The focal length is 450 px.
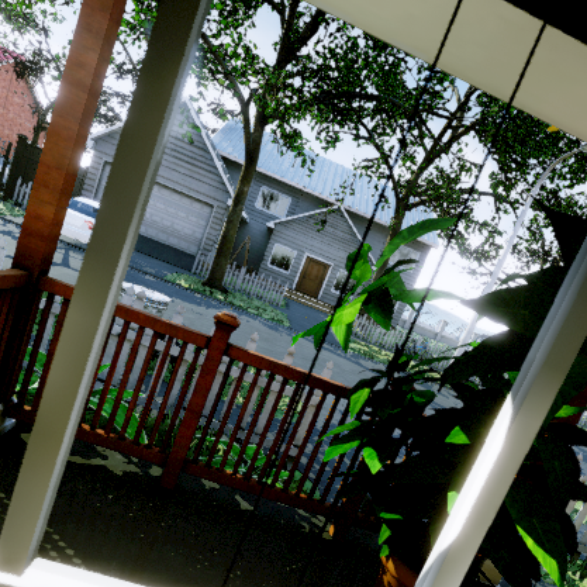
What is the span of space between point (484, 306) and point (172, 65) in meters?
1.09

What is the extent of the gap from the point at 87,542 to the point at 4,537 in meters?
1.48

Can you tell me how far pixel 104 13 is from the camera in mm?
2379

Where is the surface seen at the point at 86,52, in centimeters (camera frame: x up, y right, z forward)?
(111, -98, 239)

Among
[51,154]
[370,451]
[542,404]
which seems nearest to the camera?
[542,404]

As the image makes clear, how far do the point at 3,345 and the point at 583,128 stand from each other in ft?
11.2

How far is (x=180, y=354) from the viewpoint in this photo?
2.54 m

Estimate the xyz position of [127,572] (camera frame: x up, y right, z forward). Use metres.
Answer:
(-1.22, -0.72, 1.83)

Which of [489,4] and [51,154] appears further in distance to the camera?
[51,154]

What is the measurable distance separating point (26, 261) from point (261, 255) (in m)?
27.1

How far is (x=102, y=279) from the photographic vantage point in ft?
2.28

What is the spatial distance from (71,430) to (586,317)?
2.85 ft

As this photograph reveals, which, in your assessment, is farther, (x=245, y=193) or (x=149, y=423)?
(x=245, y=193)

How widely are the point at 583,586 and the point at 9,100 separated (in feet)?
115

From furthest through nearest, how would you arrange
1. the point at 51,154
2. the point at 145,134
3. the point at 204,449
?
the point at 204,449
the point at 51,154
the point at 145,134

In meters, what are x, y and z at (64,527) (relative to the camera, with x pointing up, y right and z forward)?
(-1.08, -1.05, 1.98)

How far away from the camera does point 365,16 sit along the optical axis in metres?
2.53

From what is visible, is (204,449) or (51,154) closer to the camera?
(51,154)

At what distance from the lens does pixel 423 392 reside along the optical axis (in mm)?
2455

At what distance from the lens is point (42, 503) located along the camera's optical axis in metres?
0.72

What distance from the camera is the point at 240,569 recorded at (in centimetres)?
208

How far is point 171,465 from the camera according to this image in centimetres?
256

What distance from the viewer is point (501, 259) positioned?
16170mm
